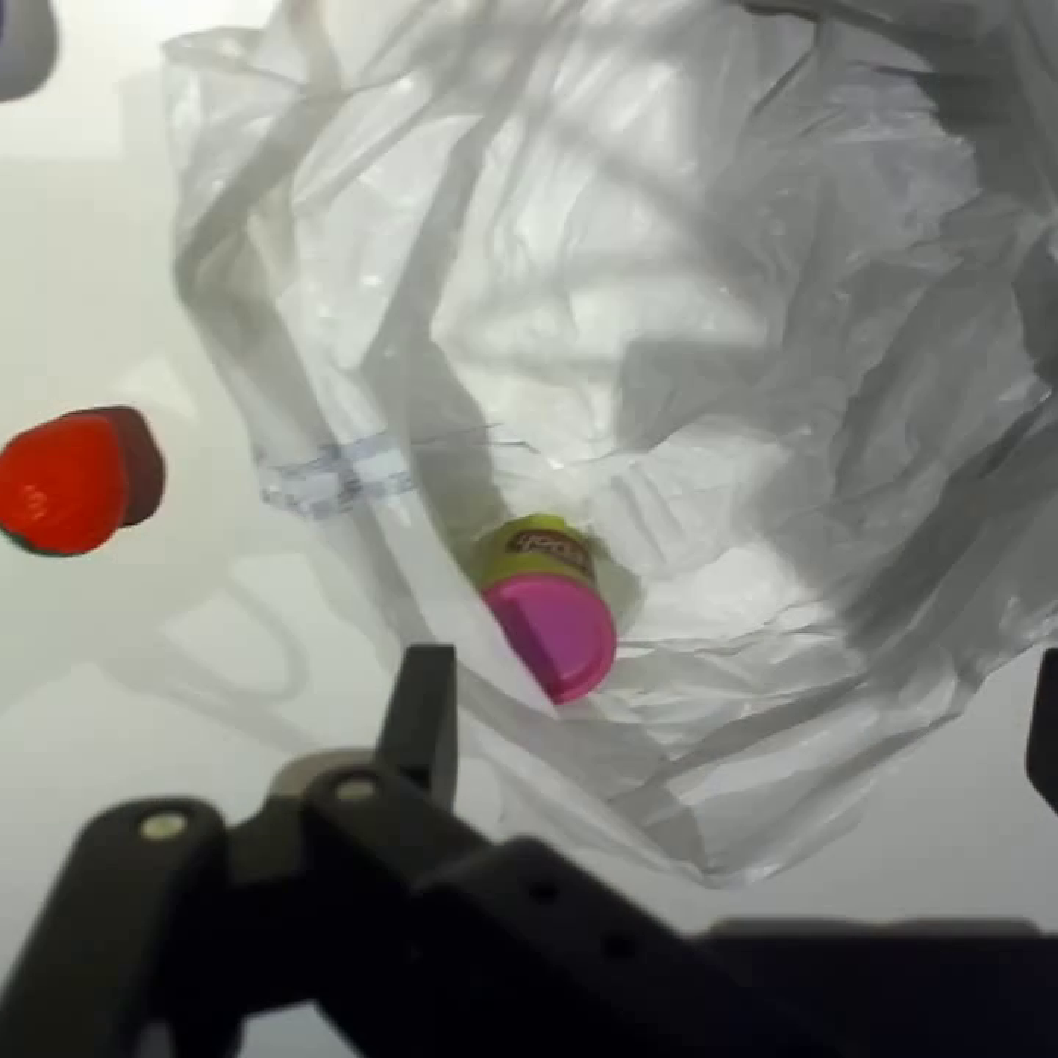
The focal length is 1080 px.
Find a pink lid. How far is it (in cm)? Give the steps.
Location: (563, 634)
Opposite edges: (528, 575), (596, 687)
Apparent size = sqrt((596 - 528)^2 + (687 - 575)^2) = 131 px
True size: about 4.4 cm
Depth = focal length * true size / apparent size = 1080 * 4.4 / 131 = 36.3 cm
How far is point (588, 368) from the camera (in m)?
0.35
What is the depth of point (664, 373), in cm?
34.8
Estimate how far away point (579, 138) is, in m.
0.32
